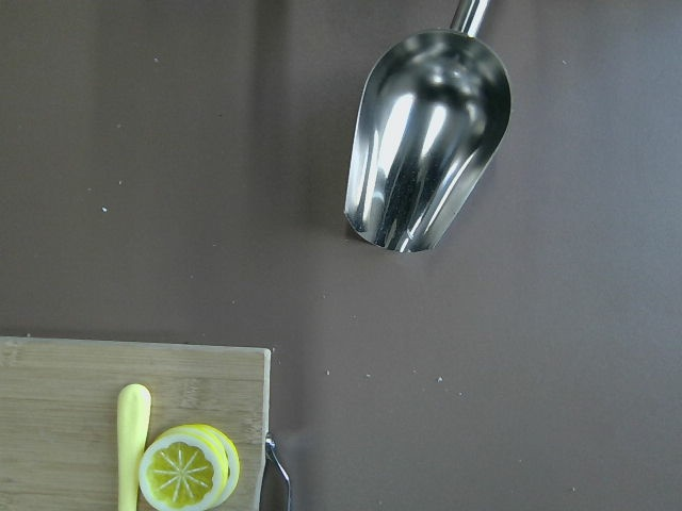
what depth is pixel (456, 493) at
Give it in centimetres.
Somewhere near 35 centimetres.
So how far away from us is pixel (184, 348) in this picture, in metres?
0.35 metres, roughly.
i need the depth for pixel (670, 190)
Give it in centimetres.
Close to 35 centimetres.
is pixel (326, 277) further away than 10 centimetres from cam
yes
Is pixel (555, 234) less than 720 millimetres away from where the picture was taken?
yes
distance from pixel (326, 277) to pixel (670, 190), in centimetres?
That's roughly 26 centimetres.
